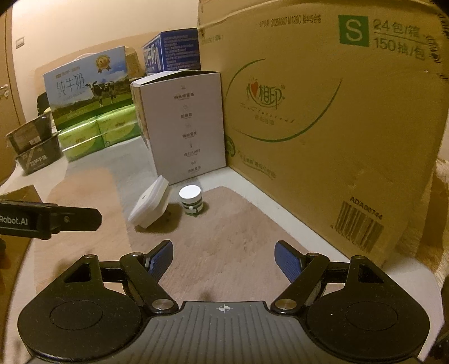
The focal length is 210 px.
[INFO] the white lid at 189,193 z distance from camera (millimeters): 288
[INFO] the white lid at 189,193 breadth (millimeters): 30
